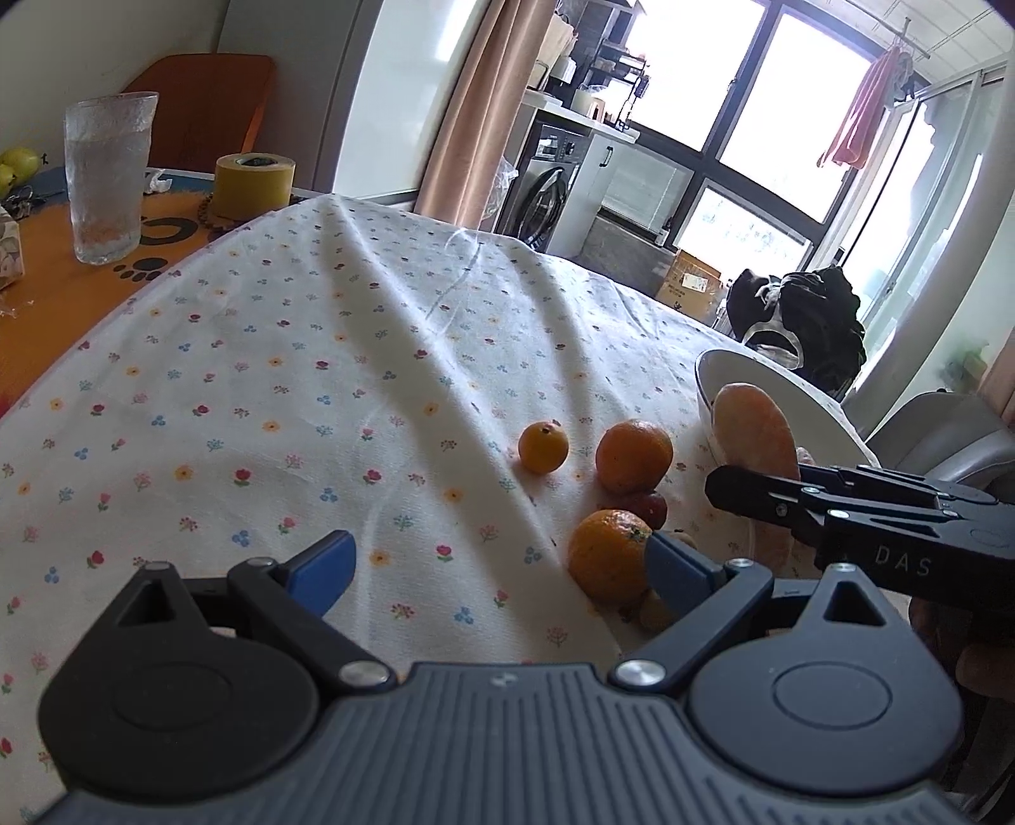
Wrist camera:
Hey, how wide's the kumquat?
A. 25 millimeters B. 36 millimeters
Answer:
A.
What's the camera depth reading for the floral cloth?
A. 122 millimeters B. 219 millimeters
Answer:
B.
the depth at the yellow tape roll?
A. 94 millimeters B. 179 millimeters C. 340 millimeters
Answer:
C.
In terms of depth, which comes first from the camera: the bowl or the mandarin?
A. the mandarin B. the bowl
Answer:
A.
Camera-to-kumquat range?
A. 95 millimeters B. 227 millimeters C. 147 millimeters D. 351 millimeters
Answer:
B.
